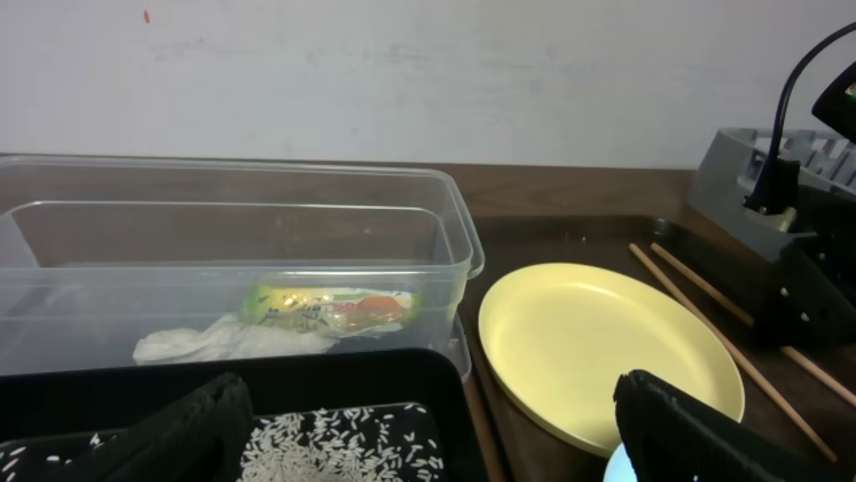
**Question:** Operator question: is the plate at pixel x=578, y=326 on the right of the gripper?
**Answer:** Yes.

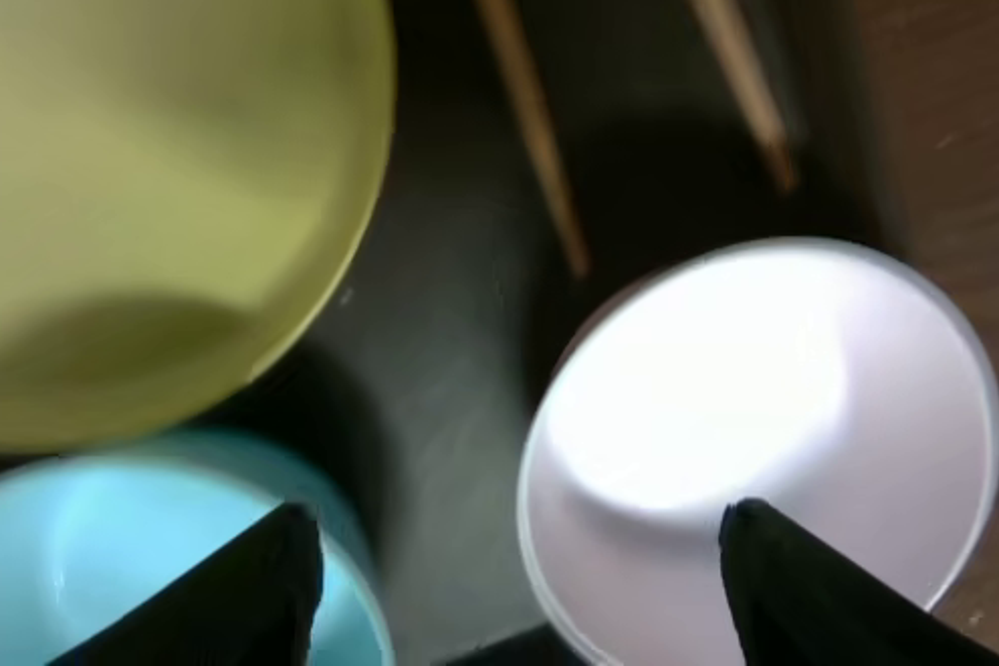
**Question:** Operator question: is the light blue bowl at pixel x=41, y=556 on the right of the gripper?
**Answer:** No.

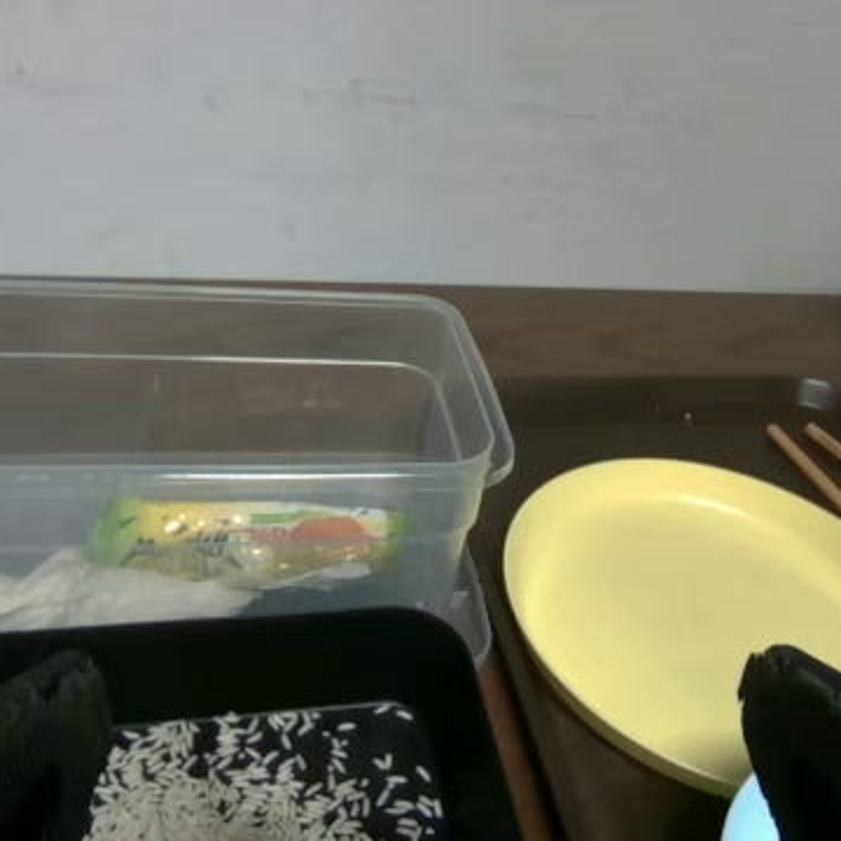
**Question:** Operator question: is the plate at pixel x=678, y=568 on the right of the gripper?
**Answer:** Yes.

